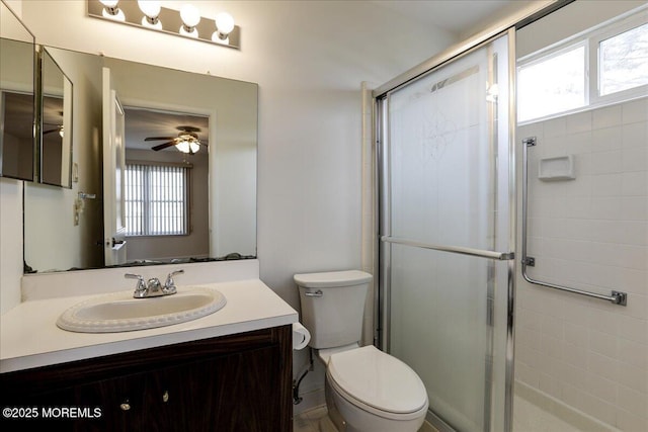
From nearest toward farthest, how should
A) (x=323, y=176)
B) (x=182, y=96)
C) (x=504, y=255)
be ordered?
(x=504, y=255) < (x=182, y=96) < (x=323, y=176)

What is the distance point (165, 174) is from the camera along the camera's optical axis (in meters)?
1.52

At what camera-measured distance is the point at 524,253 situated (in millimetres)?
2051

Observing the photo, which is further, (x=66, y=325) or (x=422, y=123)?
(x=422, y=123)

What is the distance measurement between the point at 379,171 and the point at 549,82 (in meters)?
1.20

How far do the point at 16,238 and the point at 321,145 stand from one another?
1.44 metres

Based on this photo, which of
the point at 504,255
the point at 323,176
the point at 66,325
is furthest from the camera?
the point at 323,176

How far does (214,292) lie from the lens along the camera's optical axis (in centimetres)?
135

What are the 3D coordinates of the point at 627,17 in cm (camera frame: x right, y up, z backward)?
(156, 102, -162)

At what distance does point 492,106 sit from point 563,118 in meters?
0.95

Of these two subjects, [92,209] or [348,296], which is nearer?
[92,209]

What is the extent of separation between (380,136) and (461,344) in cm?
129

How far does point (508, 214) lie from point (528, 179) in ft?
3.36

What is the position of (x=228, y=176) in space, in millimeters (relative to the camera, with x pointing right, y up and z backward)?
(-500, 206, -1646)

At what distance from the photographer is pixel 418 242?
1732mm

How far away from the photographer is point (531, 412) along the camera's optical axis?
190 cm

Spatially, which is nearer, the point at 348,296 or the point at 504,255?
the point at 504,255

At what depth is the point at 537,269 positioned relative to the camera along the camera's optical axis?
202 cm

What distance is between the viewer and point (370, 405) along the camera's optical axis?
4.00ft

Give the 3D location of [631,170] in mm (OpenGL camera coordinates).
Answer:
(1549, 230, -1588)

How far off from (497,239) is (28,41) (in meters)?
1.99

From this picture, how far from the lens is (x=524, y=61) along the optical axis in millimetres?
2105

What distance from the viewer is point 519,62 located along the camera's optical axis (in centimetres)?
213
